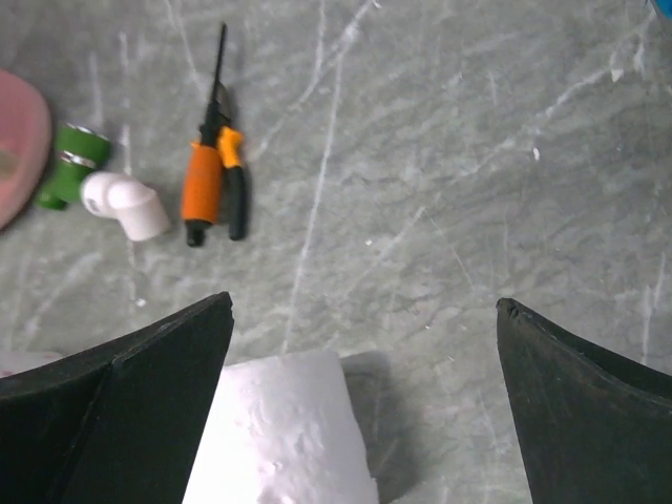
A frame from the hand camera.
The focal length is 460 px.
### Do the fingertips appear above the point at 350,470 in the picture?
Yes.

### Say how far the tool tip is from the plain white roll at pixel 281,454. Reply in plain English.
The plain white roll at pixel 281,454 lies roughly 107 millimeters from the fingertips.

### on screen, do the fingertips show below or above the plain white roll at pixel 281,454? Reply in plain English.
In the image, the fingertips are above the plain white roll at pixel 281,454.

